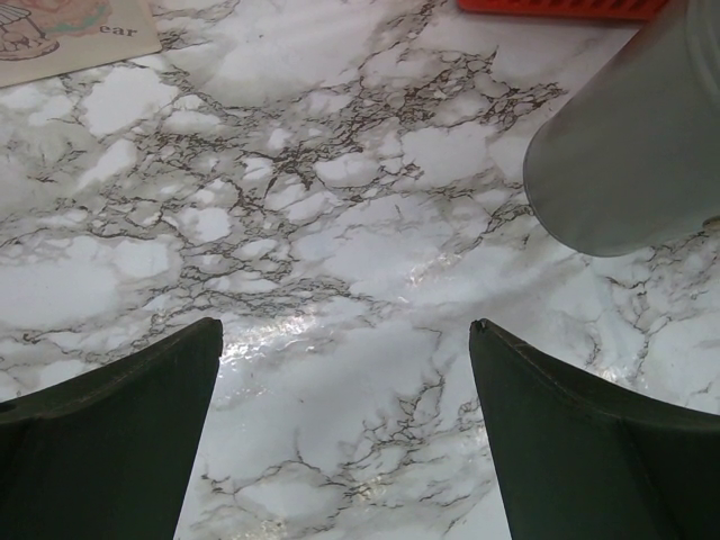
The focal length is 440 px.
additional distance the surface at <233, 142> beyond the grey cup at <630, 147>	3.1 inches.
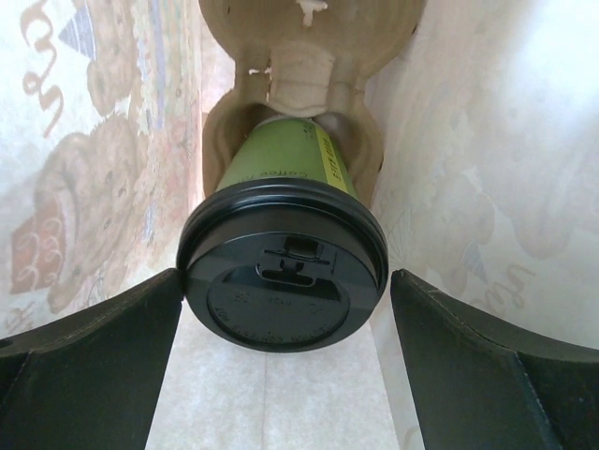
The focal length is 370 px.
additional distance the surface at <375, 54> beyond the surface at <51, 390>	5.5 inches.
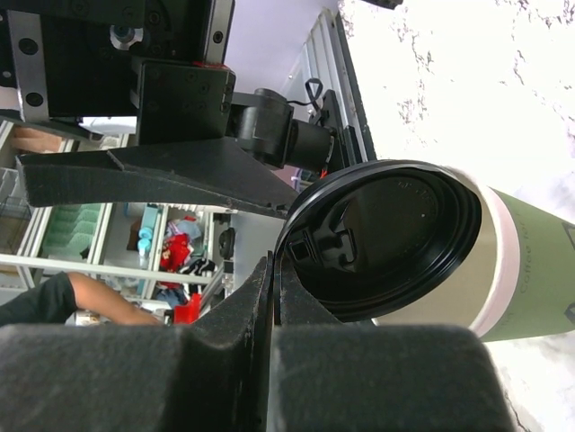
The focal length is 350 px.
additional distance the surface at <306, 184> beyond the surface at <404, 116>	8.1 inches.
